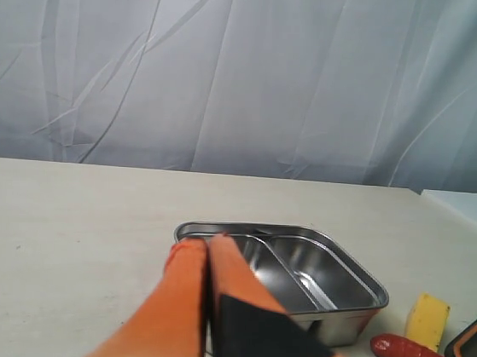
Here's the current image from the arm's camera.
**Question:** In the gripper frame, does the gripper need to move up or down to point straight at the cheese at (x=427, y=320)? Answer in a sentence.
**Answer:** For pointing at the cheese at (x=427, y=320), the required vertical shift in the gripper frame is down.

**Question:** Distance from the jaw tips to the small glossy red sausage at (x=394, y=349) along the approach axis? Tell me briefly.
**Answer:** 23.2 cm.

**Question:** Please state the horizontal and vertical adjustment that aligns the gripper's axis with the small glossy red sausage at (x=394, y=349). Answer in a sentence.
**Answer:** Move the gripper 19.2 cm to the right and 26.2 cm down.

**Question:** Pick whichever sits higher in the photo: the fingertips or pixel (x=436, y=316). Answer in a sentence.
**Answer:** In the photo, the fingertips appear higher than pixel (x=436, y=316).

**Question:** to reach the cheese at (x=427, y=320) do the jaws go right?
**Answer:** yes

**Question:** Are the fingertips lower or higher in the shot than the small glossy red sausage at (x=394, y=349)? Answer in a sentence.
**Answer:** In the shot, the fingertips appear higher than the small glossy red sausage at (x=394, y=349).

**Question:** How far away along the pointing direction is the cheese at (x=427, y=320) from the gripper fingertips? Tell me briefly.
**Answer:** Approx. 26.6 cm.

